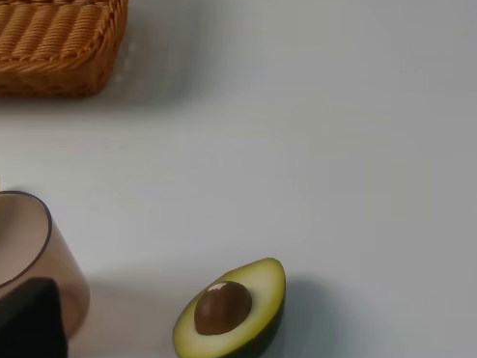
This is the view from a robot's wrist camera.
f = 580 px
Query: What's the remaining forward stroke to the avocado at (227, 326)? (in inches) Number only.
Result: 7.2
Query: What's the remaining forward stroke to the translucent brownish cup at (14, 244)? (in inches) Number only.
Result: 8.8
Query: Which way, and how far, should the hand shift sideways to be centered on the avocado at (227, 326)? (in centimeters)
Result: left 2.7
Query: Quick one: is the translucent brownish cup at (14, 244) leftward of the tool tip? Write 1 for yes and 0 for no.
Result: 1
